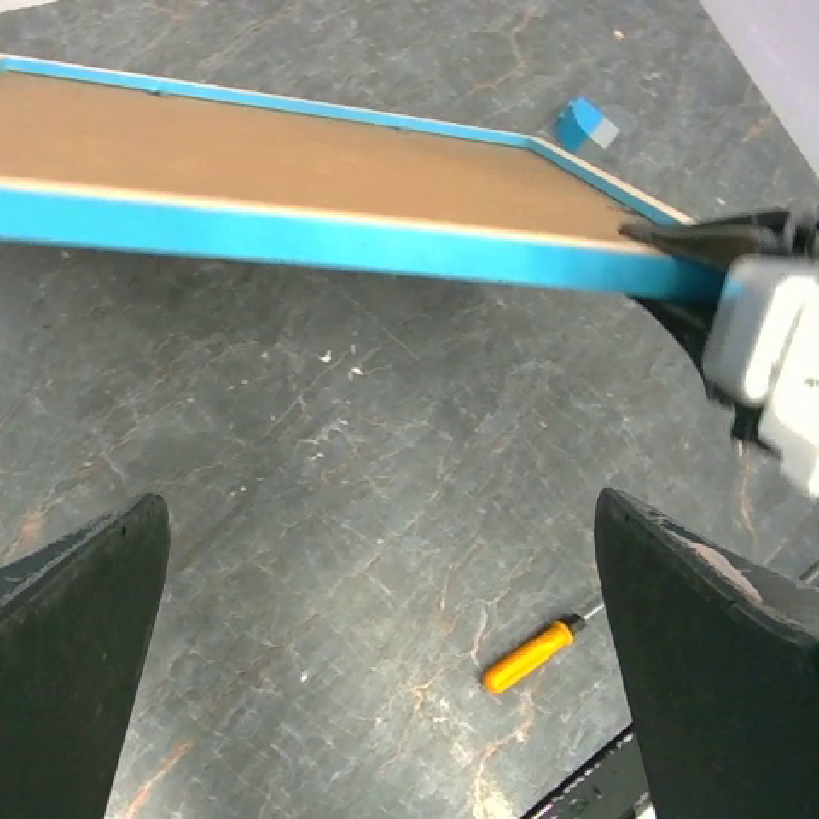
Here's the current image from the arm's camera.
the screwdriver at (538,649) lateral displacement relative to the gripper = right 0.11 metres
the screwdriver at (538,649) depth along approach from the gripper tips = 0.12 metres
